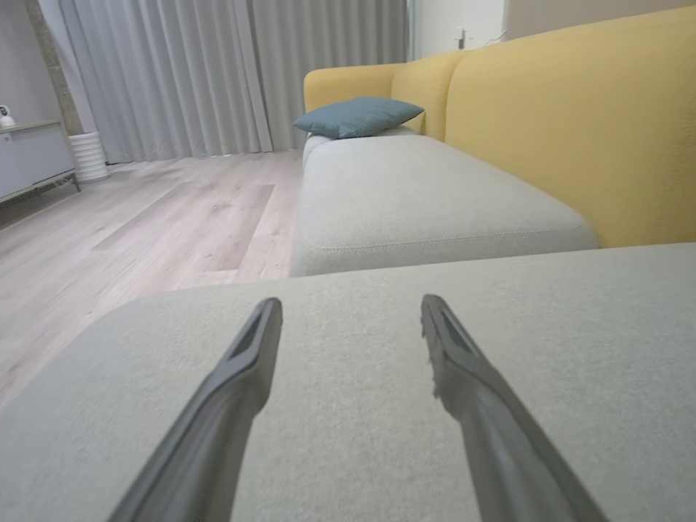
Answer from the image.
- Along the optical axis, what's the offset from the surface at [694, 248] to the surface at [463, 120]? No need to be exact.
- 88 centimetres
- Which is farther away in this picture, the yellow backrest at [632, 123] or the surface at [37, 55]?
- the surface at [37, 55]
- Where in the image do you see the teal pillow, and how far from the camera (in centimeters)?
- [357, 117], 161 centimetres
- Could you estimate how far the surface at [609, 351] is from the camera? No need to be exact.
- 27 centimetres
